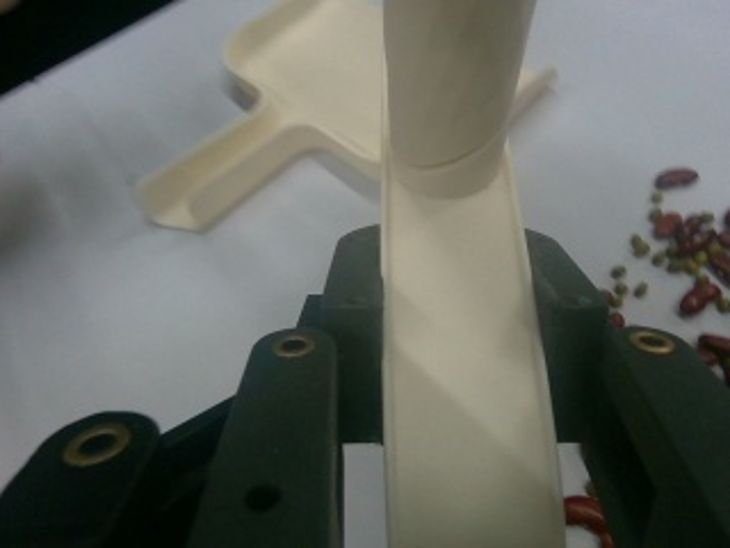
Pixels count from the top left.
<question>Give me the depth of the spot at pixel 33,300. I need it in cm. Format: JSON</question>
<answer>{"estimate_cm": 24.5}</answer>
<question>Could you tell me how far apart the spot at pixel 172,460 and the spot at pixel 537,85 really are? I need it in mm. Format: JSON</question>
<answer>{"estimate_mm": 224}</answer>
